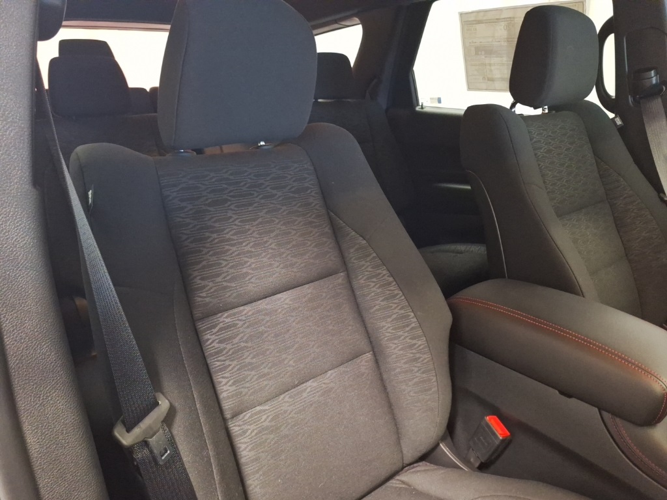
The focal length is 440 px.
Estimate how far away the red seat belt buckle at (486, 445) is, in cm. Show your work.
Edges: (502, 422), (471, 466)
Real size ≈ 9.4 cm
Size in the image = √((502 - 471)² + (466 - 422)²) = 54 px
Distance from the camera = focal length × real size / size in the image = 440 × 9.4 / 54 = 76.6 cm
